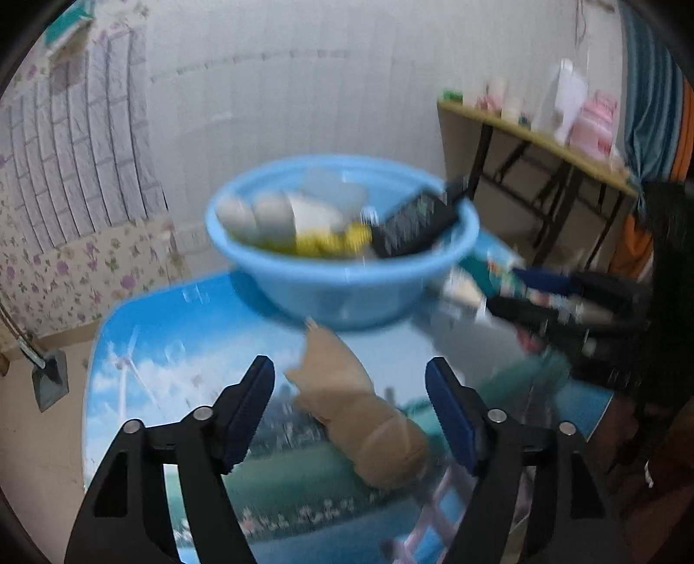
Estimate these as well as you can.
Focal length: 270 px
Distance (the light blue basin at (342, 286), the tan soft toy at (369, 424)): 8 cm
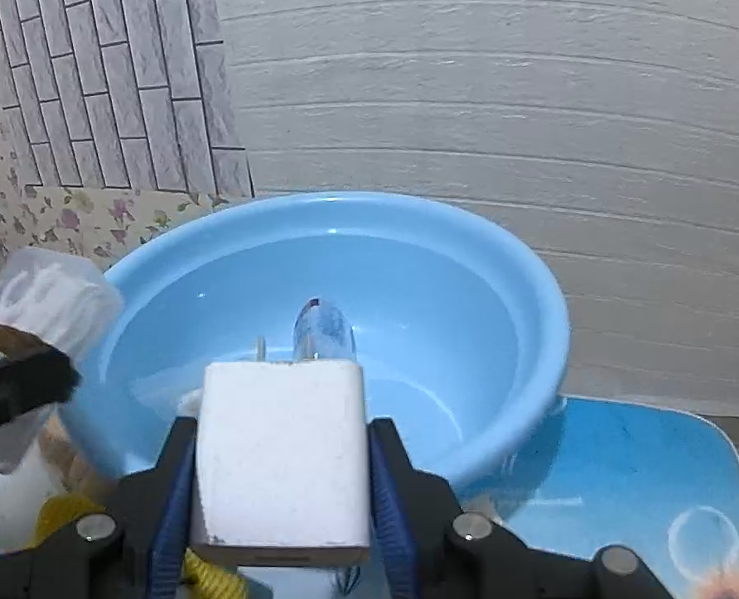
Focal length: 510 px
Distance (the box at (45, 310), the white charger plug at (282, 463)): 10 cm
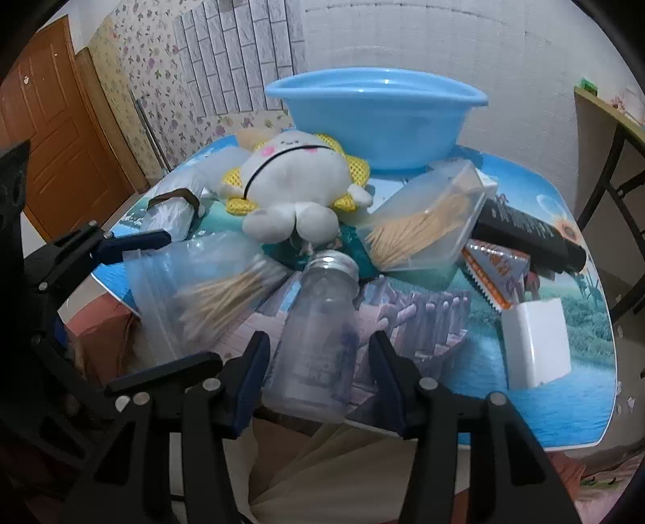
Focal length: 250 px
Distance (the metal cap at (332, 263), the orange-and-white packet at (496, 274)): 10 cm
